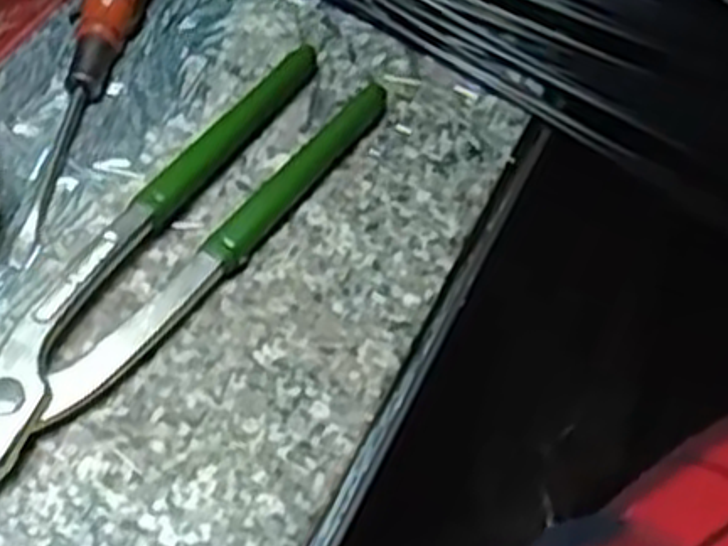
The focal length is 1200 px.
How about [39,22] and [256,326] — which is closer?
[256,326]

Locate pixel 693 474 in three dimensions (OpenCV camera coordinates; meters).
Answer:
(0.080, 0.049, 0.297)

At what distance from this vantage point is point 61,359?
0.361 metres

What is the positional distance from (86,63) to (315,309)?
0.411 ft

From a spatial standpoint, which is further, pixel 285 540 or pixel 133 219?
pixel 133 219

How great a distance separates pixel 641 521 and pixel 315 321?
0.436 feet

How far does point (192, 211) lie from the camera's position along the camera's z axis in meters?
0.404

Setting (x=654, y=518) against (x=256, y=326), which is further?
(x=256, y=326)

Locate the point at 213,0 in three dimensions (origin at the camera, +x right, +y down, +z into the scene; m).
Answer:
(-0.060, -0.108, 0.466)

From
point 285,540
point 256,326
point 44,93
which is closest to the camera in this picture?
point 285,540

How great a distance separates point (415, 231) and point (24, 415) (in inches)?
5.68

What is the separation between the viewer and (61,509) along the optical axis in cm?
33.5

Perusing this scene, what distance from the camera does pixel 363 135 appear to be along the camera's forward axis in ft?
1.410

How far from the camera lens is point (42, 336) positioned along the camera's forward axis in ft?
1.150

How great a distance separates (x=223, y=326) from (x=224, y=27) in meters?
0.137

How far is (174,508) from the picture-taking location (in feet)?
1.117

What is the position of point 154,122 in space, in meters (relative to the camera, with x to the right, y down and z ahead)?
(-0.076, -0.054, 0.425)

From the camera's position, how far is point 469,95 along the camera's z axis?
1.477 ft

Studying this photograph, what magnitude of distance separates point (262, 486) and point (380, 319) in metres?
0.069

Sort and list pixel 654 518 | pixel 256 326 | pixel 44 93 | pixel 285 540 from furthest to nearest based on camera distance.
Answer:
1. pixel 44 93
2. pixel 256 326
3. pixel 285 540
4. pixel 654 518

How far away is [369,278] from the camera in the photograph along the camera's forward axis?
395mm

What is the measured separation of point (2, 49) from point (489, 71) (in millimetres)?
183

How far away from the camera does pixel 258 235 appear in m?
0.392
